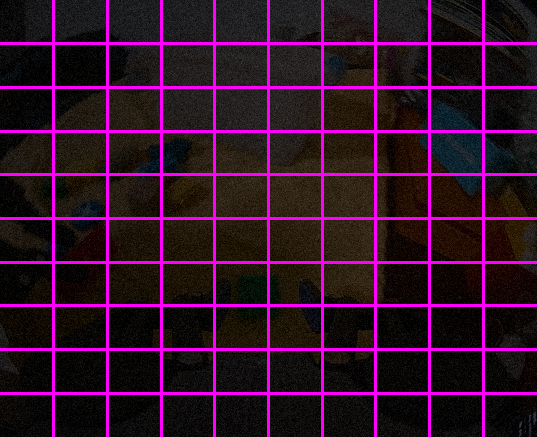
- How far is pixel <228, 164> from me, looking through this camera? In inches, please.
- That's 12.0 inches.
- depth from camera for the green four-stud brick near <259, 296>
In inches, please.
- 7.2 inches from the camera.
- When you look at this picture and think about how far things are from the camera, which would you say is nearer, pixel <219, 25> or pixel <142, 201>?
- It looks like pixel <142, 201> is nearer.
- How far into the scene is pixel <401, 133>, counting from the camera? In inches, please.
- The depth is 16.3 inches.
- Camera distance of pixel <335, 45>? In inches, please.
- 19.2 inches, roughly.
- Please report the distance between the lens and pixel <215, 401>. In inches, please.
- 1.6 inches, roughly.
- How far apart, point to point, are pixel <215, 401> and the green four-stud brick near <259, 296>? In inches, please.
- 5.7 inches
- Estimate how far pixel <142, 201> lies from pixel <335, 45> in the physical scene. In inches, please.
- Roughly 22.9 inches in a straight line.
